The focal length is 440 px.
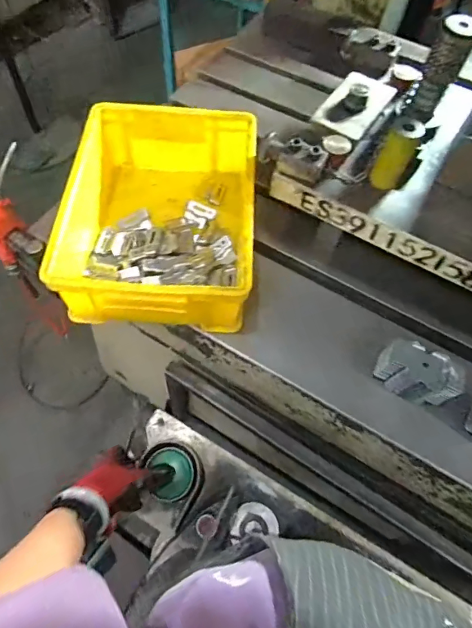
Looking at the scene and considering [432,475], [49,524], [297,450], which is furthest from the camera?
[297,450]

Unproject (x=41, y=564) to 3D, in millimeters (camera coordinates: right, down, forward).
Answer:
(-180, 230, 420)

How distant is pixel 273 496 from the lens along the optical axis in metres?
0.667

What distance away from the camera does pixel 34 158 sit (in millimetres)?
2147

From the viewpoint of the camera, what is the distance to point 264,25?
972mm

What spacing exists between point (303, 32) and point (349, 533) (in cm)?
99.6

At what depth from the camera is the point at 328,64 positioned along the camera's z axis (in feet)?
3.150

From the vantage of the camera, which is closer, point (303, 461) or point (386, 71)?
point (386, 71)

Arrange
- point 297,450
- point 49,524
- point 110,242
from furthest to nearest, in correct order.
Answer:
point 297,450
point 110,242
point 49,524

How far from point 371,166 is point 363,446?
39.9cm

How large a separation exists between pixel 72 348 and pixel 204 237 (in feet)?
4.294

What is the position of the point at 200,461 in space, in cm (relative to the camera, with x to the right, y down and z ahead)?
(-5.4, 21.9, 68.0)

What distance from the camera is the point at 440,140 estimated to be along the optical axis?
2.202 feet

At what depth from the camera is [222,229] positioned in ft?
2.313

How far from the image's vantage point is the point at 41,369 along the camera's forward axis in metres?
1.783

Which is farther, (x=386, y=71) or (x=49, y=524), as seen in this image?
(x=386, y=71)

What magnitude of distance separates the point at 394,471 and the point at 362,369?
6.52 inches

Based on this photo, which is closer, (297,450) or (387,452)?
(387,452)

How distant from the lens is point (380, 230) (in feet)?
2.024

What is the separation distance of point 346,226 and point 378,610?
1.542ft

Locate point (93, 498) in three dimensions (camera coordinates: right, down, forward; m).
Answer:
(-0.164, 0.211, 0.519)

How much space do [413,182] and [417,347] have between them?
0.797ft

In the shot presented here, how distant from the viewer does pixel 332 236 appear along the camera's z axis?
2.354 ft
